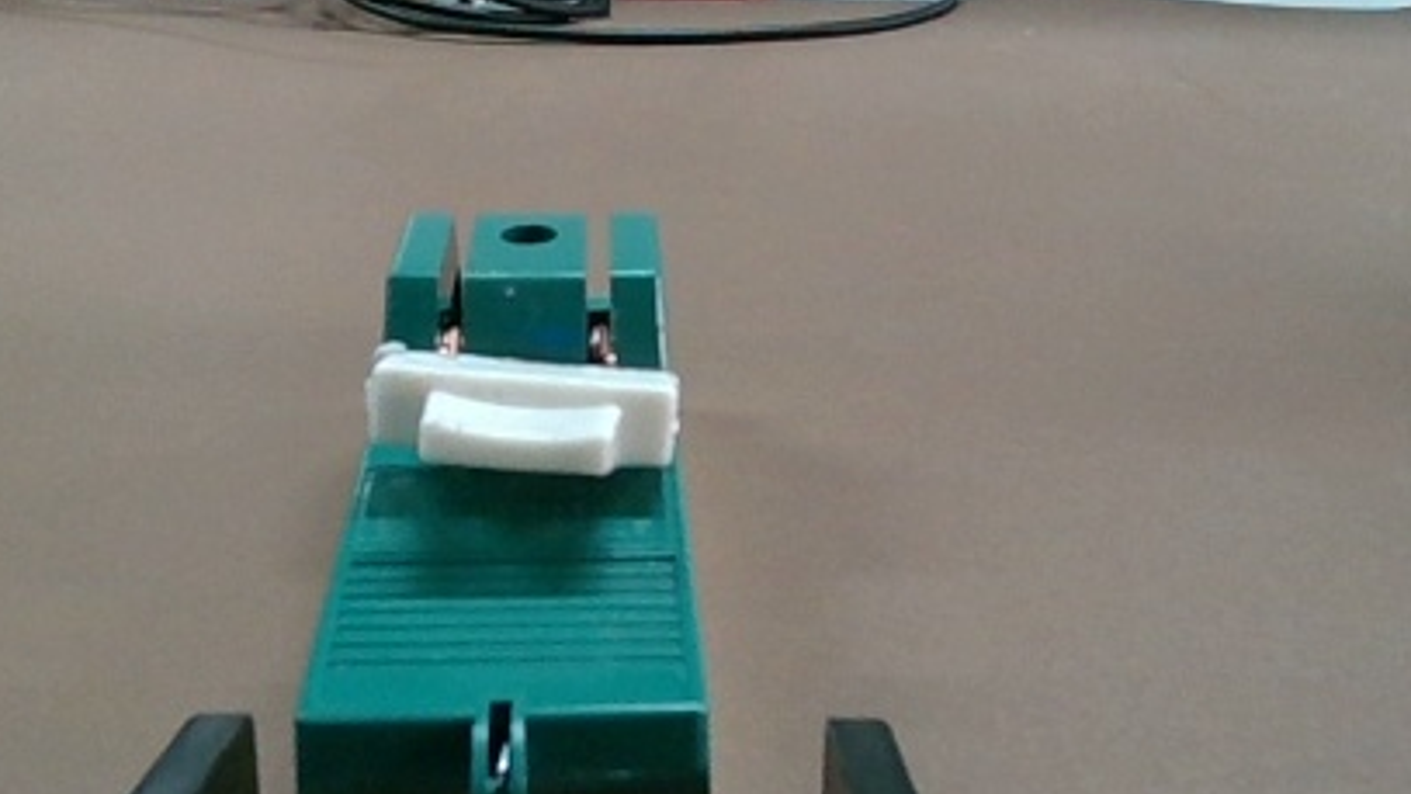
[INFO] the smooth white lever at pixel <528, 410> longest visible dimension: 3.9 cm
